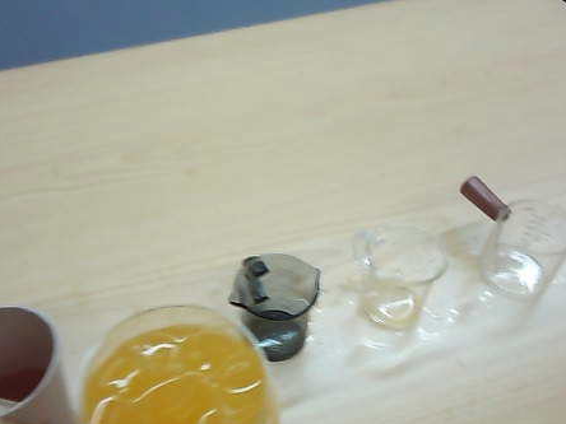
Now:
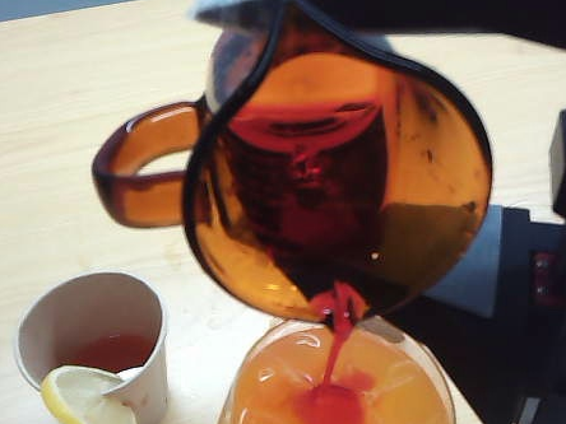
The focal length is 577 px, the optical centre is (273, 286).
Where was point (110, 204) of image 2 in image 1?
moved
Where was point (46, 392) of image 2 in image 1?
out of view
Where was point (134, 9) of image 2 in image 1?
[43, 72]
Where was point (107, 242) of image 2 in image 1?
[16, 286]
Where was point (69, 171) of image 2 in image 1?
out of view
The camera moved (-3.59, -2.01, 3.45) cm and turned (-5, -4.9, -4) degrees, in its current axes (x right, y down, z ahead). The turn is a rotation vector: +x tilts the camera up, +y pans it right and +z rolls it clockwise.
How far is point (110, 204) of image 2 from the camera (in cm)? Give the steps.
Same point in image 1: it moved, so can't triangulate
Depth ≈ 12.4 cm
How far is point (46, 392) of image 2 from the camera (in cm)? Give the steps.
Same point in image 1: out of view, so can't triangulate
Depth ≈ 26.2 cm
